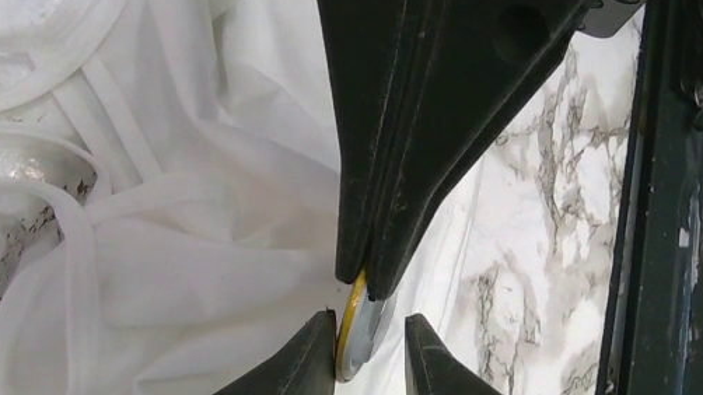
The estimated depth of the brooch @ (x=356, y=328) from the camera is 13 centimeters.
